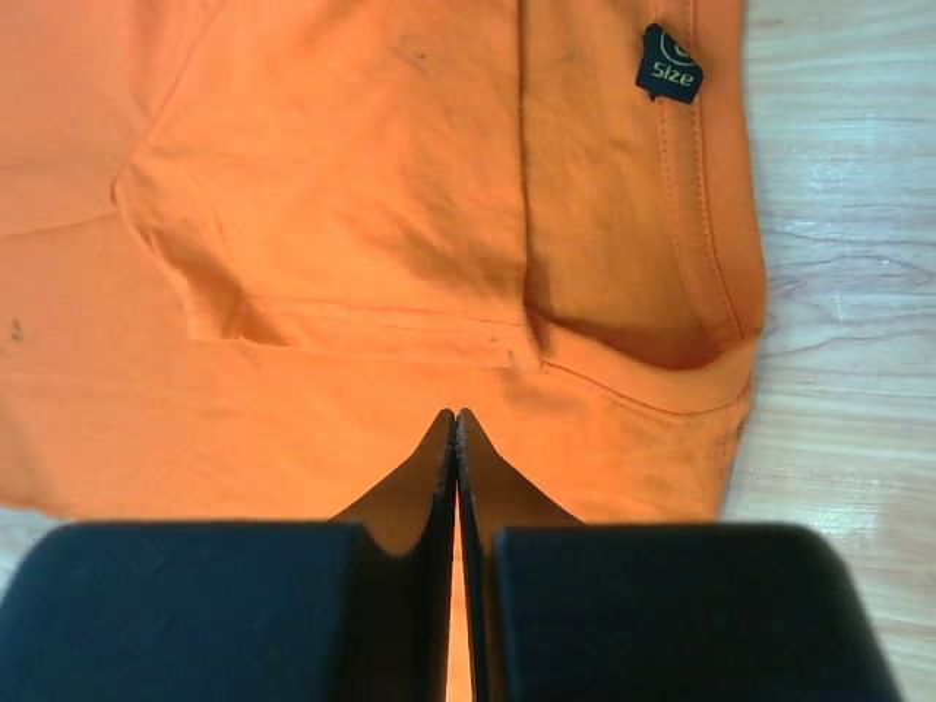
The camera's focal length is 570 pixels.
**Question:** Pretend the robot grabs the small dark label and brings it to the orange cloth seen at [427, 205]. Does the gripper carry it left or right in the frame?
**Answer:** left

**Question:** In this photo, which way must the small dark label travel vertically to reach the orange cloth seen at [427, 205]: up or down?
**Answer:** down

